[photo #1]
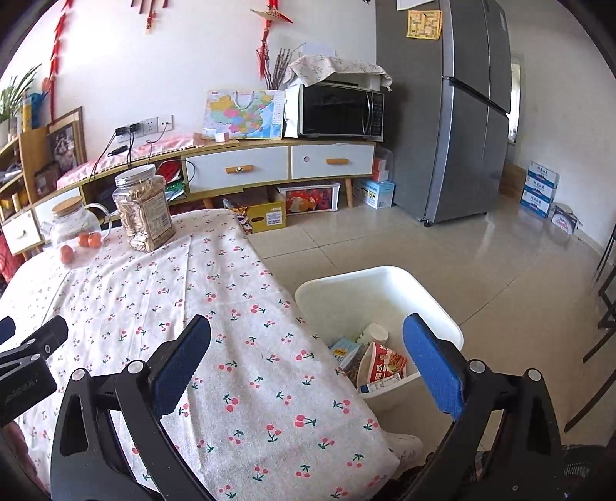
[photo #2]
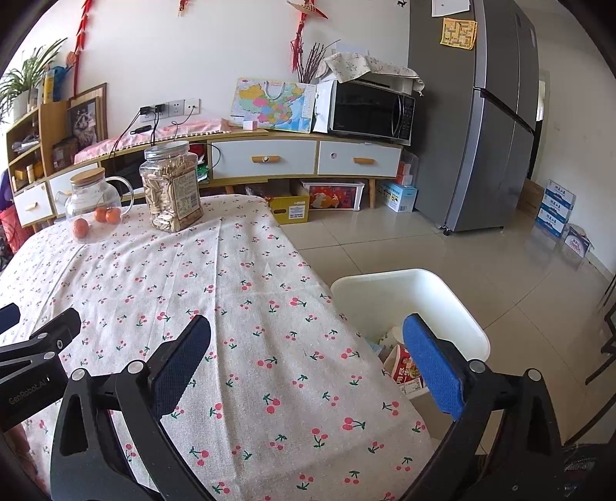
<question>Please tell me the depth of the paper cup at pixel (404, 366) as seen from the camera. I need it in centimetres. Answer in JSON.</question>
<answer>{"estimate_cm": 39.2}</answer>
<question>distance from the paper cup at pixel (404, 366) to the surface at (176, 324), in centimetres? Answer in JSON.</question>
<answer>{"estimate_cm": 39.7}</answer>
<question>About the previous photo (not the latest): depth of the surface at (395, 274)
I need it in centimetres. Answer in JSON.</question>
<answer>{"estimate_cm": 43.9}</answer>
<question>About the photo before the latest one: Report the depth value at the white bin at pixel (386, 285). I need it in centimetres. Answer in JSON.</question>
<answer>{"estimate_cm": 45.1}</answer>
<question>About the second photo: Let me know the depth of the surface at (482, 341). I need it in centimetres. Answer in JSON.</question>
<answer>{"estimate_cm": 28.1}</answer>
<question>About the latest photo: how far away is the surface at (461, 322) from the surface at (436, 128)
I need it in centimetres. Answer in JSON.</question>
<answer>{"estimate_cm": 116.1}</answer>
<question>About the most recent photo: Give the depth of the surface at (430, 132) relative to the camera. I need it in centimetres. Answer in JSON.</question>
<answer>{"estimate_cm": 109.4}</answer>
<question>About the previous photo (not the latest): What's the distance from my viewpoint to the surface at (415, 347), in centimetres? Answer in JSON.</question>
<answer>{"estimate_cm": 9.3}</answer>
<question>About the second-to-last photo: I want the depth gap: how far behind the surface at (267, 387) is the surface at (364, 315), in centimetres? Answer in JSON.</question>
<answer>{"estimate_cm": 28.7}</answer>
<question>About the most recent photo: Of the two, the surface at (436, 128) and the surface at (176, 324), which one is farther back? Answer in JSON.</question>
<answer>{"estimate": "surface at (436, 128)"}</answer>
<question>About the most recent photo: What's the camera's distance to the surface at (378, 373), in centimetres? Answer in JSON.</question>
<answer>{"estimate_cm": 19.6}</answer>
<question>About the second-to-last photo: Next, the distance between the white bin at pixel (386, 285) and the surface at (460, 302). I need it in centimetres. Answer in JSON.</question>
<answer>{"estimate_cm": 48.5}</answer>
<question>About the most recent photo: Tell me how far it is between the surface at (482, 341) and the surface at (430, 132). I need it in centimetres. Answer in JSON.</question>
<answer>{"estimate_cm": 122.4}</answer>
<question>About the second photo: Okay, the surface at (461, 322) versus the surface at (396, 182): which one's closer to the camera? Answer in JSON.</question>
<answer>{"estimate": "surface at (461, 322)"}</answer>
